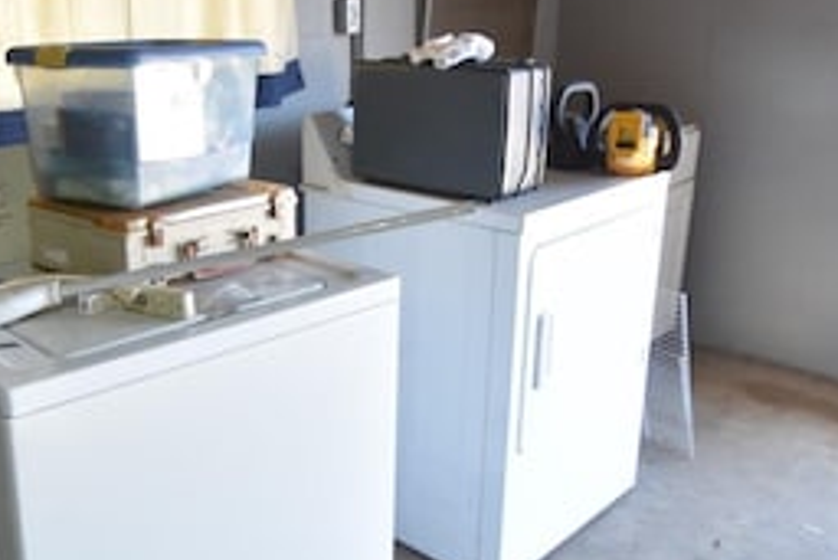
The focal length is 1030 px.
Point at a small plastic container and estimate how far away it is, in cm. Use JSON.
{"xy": [139, 119], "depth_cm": 162.4}
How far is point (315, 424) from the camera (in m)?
1.66
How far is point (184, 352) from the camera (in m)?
1.46
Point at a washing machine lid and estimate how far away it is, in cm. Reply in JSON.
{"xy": [155, 342], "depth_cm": 144.8}
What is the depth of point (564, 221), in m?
2.20
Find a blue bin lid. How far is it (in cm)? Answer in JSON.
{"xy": [126, 54], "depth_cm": 159.2}
